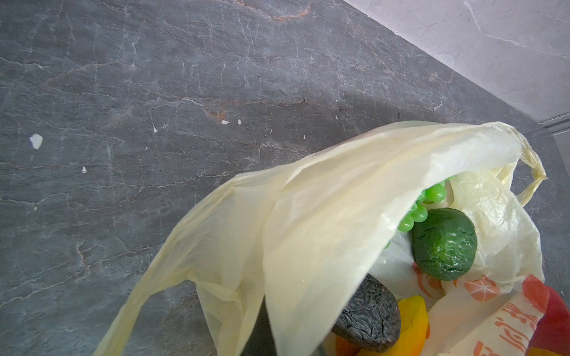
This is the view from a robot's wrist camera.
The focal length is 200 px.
How far away does point (341, 334) sit from the point where this was shot?
A: 14 cm
B: 10 cm
Answer: A
please estimate depth for point (63, 332)
A: 12 cm
B: 19 cm
Answer: A
Check whether the distance from the camera to point (133, 235) is below 26 cm.
A: No
B: Yes
Answer: B
Tell me if point (89, 187) is beyond 32 cm from the camera.
A: No
B: Yes
Answer: A
Along the viewing direction, how far away is point (282, 275)?
A: 4 cm
B: 15 cm
C: 30 cm
D: 8 cm
Answer: D
How far is point (341, 334) located from point (445, 49)?
A: 53 cm
B: 407 cm
C: 206 cm
D: 104 cm
Answer: A
